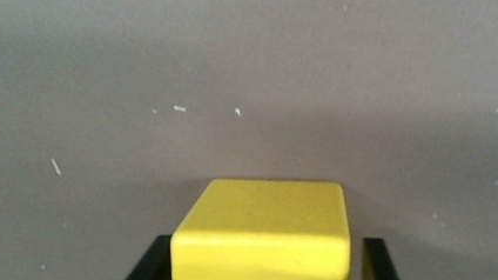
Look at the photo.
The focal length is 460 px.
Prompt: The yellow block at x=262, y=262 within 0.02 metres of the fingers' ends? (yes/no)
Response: no

